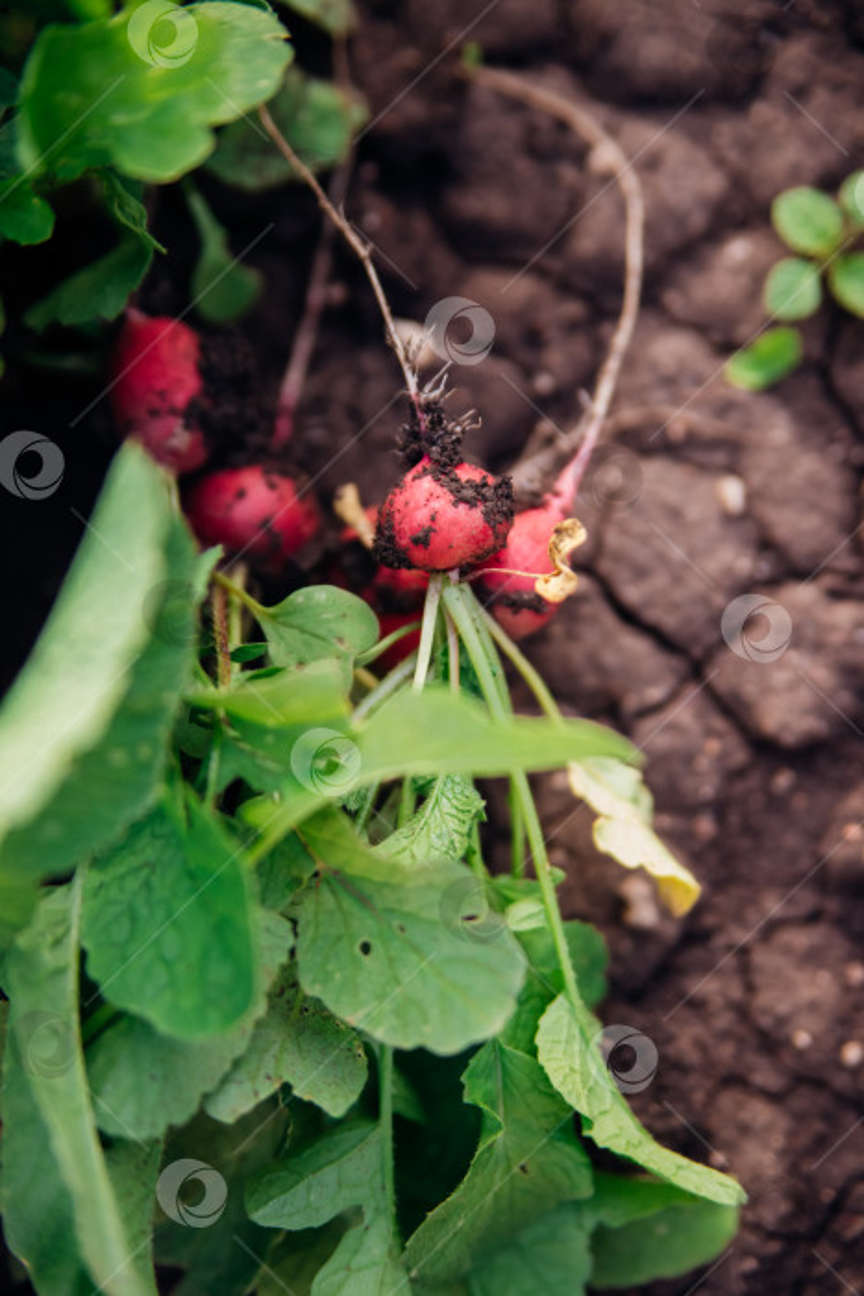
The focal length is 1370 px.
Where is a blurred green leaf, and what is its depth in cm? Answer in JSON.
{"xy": [765, 360], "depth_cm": 34.4}
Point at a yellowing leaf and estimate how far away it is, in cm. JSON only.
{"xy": [631, 826], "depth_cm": 28.4}
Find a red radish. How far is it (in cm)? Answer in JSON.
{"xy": [160, 389], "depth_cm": 30.4}
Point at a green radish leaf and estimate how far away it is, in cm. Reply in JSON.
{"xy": [504, 1167], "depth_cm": 26.3}
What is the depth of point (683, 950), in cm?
33.2
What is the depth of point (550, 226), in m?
0.348
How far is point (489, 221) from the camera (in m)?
0.348
